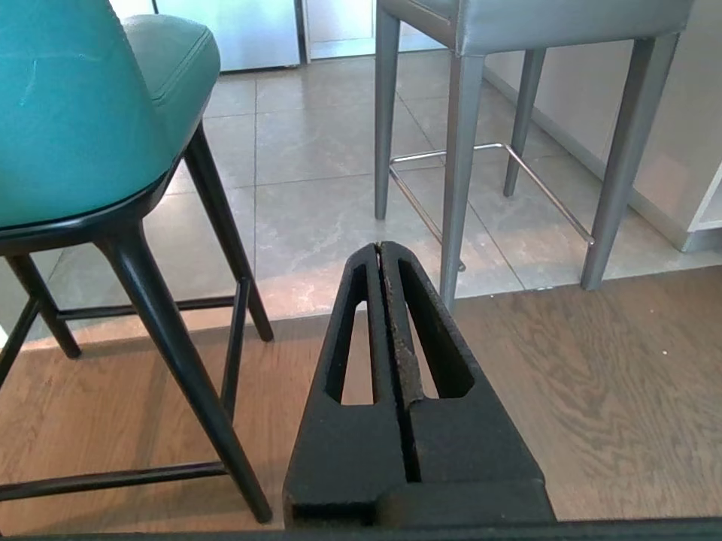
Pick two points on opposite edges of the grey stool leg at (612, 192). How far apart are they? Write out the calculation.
True size ≈ 52.0 cm
Edges: (585, 288), (657, 37)
Apparent size = √((657 − 585)² + (288 − 37)²) = 261 px
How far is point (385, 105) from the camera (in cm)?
112.7
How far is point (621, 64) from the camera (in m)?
1.212
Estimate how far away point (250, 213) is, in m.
1.388
